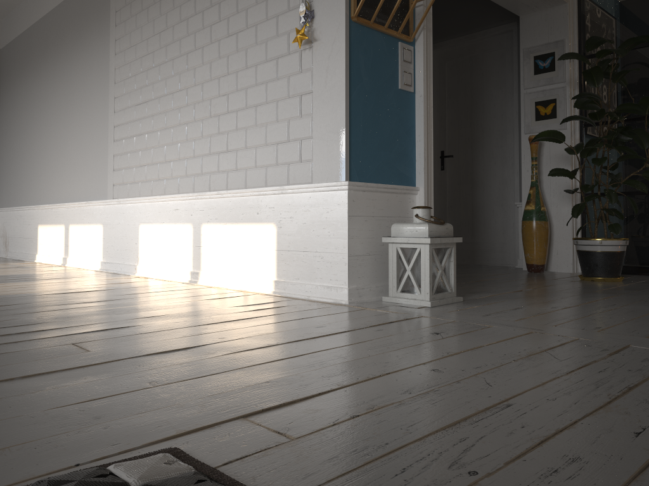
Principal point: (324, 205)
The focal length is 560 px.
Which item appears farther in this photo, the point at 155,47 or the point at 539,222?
the point at 539,222

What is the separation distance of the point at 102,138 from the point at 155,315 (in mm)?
2930

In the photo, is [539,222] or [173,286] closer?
[173,286]

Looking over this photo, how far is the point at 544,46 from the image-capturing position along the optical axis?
476 cm

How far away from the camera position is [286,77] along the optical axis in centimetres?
307

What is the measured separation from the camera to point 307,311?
8.19 feet

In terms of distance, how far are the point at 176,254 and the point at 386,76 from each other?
1928 mm

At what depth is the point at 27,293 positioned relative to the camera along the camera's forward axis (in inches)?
123

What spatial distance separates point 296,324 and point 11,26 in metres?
6.50

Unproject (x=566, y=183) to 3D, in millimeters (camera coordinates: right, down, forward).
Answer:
(1985, -177, 4603)

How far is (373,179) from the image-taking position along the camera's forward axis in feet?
9.46

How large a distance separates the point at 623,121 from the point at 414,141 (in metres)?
2.06

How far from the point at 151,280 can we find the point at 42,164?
286 centimetres

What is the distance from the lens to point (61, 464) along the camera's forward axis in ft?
2.91

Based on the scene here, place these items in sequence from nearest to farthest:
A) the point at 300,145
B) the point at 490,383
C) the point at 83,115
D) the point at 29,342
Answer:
the point at 490,383 < the point at 29,342 < the point at 300,145 < the point at 83,115

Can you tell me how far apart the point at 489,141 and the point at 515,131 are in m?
0.33

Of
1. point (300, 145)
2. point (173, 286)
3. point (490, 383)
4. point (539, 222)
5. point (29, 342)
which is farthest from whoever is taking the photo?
point (539, 222)

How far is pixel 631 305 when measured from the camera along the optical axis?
2665 millimetres

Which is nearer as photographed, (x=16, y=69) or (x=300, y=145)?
(x=300, y=145)

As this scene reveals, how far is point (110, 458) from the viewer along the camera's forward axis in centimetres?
91

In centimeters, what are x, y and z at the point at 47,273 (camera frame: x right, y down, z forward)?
(-219, 55, 443)

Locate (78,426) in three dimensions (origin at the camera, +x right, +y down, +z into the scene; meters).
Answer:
(-0.46, 0.42, 1.06)

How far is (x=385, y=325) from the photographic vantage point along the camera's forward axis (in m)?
2.13
